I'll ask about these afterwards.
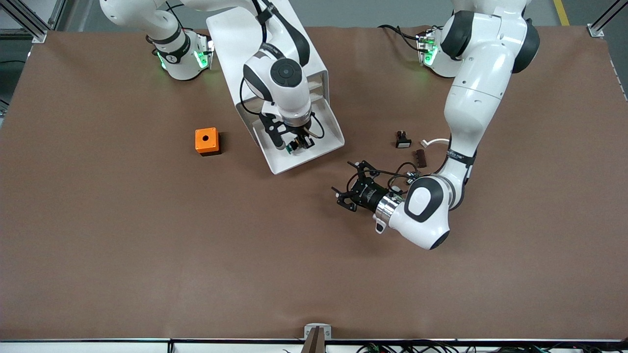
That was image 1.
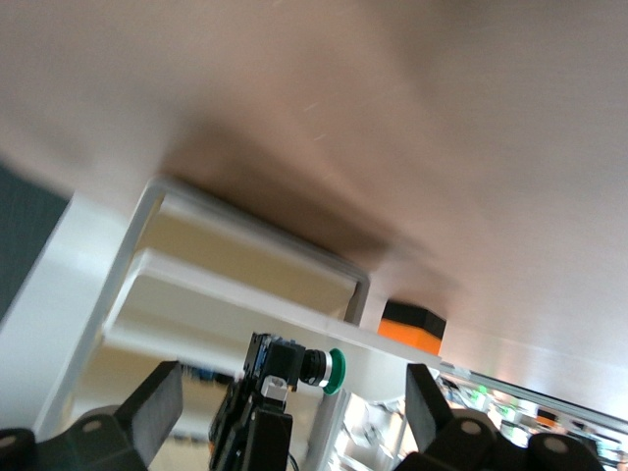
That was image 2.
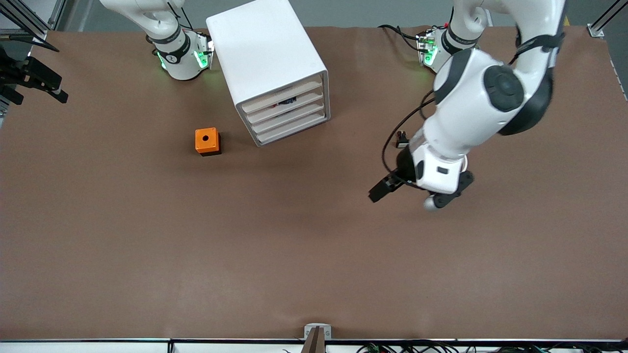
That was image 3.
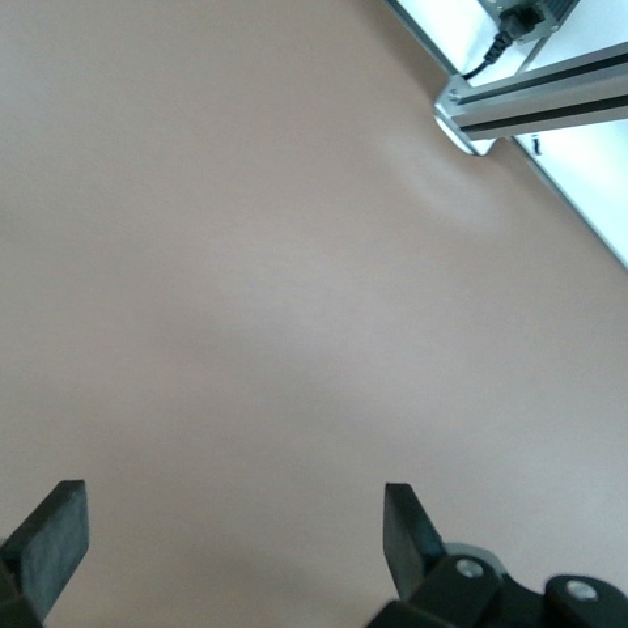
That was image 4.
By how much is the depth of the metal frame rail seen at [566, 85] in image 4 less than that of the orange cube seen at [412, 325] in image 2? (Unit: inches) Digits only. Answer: 7.3
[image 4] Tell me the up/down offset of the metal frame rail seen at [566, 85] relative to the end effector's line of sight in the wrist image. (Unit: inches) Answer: 8.6 up
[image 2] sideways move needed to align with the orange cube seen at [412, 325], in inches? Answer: 6.0 right
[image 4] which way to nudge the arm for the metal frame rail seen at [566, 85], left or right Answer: right
